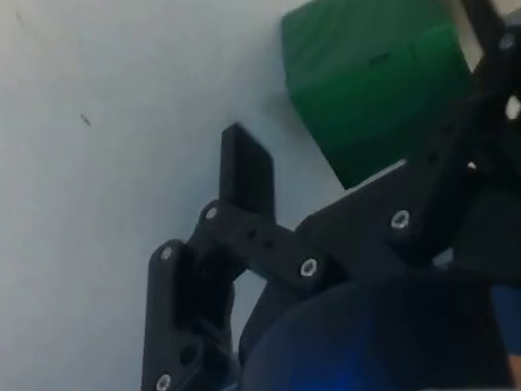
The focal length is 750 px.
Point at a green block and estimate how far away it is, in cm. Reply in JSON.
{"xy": [374, 81], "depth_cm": 21.1}
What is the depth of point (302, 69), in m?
0.222
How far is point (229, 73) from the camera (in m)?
0.269
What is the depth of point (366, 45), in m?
0.213
